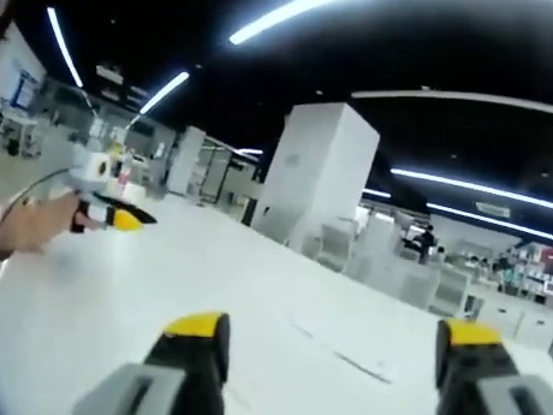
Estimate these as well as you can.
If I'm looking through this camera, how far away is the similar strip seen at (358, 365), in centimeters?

37.3 centimeters.

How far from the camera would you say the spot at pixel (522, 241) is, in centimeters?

328.0 centimeters.

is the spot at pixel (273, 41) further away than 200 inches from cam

No.

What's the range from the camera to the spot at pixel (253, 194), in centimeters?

430.4 centimeters.

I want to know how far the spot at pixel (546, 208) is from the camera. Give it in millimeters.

2715 millimeters.

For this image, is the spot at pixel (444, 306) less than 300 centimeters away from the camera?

Yes.

